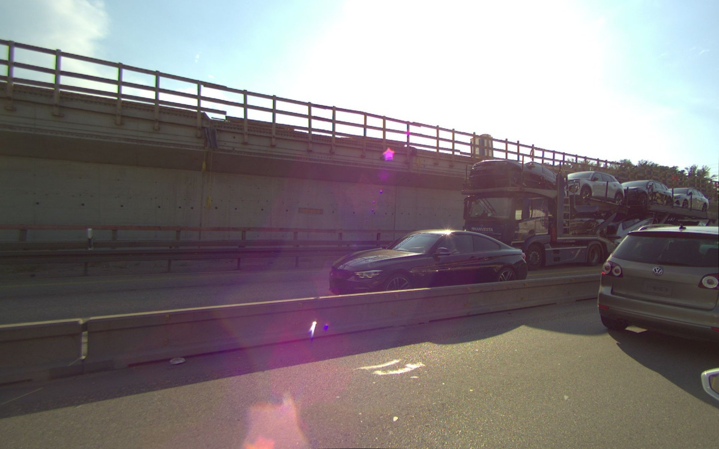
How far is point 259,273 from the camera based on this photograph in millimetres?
10476

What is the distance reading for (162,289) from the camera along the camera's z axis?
25.9 ft

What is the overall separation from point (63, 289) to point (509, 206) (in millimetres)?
14503

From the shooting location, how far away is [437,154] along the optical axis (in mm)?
19793

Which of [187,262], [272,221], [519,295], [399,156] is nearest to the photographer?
[519,295]

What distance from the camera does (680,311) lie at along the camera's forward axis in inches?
161

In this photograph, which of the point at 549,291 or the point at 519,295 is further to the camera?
the point at 549,291

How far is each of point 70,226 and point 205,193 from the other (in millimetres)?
4538

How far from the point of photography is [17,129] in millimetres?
11154

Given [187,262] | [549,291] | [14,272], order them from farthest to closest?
[187,262] > [14,272] > [549,291]

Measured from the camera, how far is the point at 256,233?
16.0 meters

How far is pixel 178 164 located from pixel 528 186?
43.0 feet

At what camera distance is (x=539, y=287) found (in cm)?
739

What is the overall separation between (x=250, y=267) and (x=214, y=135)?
5418 mm

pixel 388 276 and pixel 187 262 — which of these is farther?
pixel 187 262

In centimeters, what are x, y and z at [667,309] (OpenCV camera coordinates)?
(344, 89, 415)

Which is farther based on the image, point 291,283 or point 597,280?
point 291,283

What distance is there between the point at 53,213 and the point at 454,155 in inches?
700

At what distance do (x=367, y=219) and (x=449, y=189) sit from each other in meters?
5.87

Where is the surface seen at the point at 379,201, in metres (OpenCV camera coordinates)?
(0.90, -1.32, 19.19)

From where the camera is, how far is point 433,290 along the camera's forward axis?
5854 millimetres

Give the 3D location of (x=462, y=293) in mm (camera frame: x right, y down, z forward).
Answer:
(1701, 1088, 6276)

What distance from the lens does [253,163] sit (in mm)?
15266
